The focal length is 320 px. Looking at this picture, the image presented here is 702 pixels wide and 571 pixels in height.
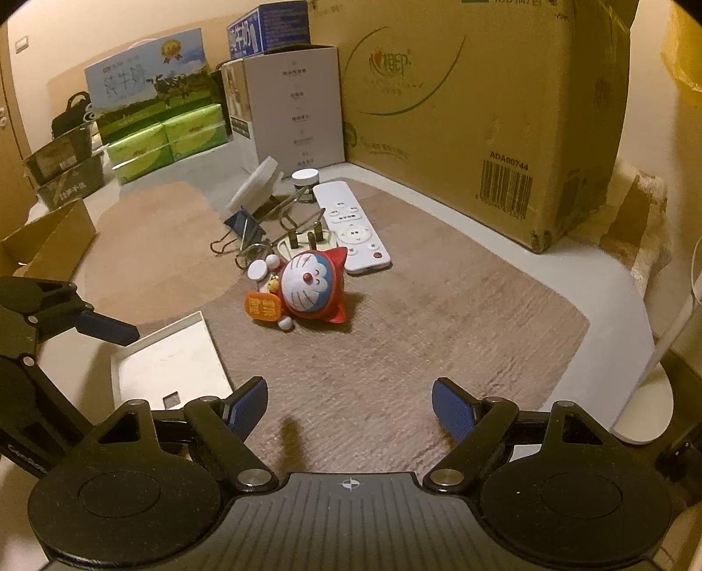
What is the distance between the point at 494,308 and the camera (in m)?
0.226

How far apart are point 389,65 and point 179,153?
0.498 m

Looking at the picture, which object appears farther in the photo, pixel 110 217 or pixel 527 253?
pixel 110 217

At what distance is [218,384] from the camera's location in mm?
195

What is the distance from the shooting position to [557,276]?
247 millimetres

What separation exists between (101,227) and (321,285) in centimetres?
43.1

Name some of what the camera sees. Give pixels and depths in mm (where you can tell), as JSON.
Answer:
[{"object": "open cardboard box", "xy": [48, 242]}, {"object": "white remote", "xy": [351, 229], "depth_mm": 293}, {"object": "big cardboard box", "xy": [482, 101], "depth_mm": 234}, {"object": "white carton", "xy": [294, 105], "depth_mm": 369}]

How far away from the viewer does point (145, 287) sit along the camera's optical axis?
0.901 ft

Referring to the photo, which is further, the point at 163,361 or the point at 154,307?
the point at 154,307

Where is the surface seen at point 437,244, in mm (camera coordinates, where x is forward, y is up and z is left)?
(289, 53, -79)

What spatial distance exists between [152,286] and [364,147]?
1.047 feet

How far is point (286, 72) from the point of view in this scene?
0.335 meters

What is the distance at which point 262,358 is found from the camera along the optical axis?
0.689ft

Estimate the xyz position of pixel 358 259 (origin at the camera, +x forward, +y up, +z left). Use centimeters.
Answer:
(26.7, 3.6, -0.7)

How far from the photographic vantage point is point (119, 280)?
0.288m

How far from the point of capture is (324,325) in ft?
0.748

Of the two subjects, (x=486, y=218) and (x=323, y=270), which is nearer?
(x=323, y=270)

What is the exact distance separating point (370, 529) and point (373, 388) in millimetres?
145
